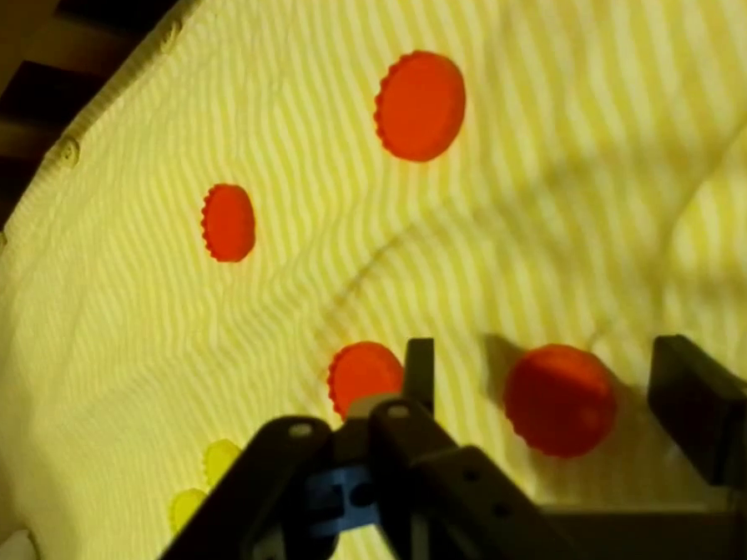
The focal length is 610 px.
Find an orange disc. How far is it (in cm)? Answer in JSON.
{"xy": [421, 88], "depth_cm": 18.8}
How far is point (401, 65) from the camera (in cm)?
19.2
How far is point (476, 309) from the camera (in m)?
0.184
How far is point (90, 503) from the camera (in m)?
0.359
